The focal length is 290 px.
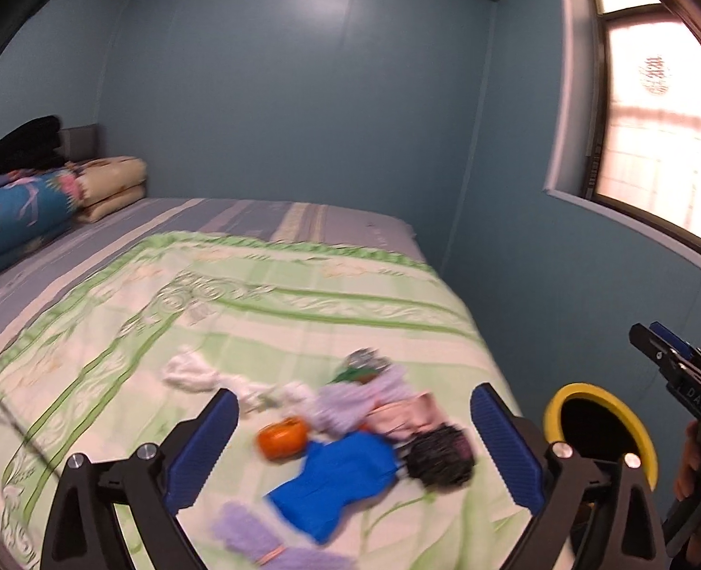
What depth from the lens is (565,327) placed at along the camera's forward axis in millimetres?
675

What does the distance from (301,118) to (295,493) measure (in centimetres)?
169.9

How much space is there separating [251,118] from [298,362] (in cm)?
158.3

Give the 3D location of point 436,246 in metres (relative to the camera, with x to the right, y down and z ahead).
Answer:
(0.536, -0.248, 1.759)

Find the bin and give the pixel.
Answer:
[605,441]

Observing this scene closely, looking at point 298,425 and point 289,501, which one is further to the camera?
point 298,425

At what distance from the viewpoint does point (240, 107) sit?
1.407 m

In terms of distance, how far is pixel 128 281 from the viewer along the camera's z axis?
1.810 feet

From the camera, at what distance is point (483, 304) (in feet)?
4.024

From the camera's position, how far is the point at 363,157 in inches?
61.02

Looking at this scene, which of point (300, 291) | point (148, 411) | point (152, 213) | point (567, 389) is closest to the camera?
point (148, 411)

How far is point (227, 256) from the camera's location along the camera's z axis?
2.399 ft

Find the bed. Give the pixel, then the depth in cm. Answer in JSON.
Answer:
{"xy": [307, 289], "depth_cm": 62.0}

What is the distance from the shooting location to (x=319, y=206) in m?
1.579

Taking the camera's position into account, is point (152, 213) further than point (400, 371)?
Yes

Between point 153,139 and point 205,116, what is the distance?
1.404 ft

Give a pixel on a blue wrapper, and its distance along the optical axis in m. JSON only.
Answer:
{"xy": [340, 484], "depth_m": 0.224}

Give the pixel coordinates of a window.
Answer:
(662, 128)

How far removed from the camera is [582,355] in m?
0.578

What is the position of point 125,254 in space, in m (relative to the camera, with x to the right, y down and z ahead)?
(-0.660, -0.105, 0.666)

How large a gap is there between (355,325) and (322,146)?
1.333 metres
